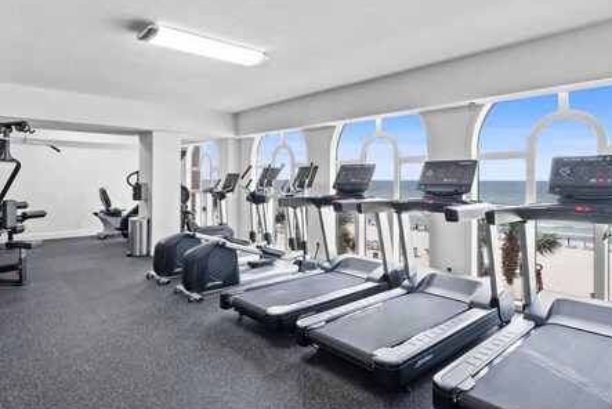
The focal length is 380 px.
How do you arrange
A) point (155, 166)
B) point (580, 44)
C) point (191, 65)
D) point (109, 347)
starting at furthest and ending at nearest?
1. point (155, 166)
2. point (191, 65)
3. point (580, 44)
4. point (109, 347)

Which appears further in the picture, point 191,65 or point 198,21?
point 191,65

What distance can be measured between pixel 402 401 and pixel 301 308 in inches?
47.6

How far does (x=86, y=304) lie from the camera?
401 centimetres

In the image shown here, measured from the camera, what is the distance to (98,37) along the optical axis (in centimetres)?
331

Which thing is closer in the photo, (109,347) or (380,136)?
(109,347)

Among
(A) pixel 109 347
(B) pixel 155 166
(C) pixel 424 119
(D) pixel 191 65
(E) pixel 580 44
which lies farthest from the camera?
(B) pixel 155 166

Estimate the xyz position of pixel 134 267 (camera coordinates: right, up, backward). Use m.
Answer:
(-2.72, -0.99, -5.78)

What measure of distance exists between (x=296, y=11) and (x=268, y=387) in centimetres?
280

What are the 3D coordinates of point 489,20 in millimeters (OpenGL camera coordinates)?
(1531, 1567, -3351)

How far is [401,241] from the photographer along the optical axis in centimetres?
442

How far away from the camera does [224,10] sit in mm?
2894

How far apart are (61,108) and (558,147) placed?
6.26 m

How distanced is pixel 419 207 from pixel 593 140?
175cm

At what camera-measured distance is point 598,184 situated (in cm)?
299

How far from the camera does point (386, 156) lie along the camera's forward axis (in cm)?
570

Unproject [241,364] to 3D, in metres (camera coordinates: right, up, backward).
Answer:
(-0.50, -1.19, -2.88)

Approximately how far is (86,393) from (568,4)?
4.45 m

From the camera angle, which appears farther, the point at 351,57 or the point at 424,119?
the point at 424,119

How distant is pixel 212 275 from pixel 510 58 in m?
3.93

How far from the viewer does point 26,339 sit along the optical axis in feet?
10.1

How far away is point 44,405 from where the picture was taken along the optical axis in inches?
87.1

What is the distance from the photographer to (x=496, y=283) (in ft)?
11.9
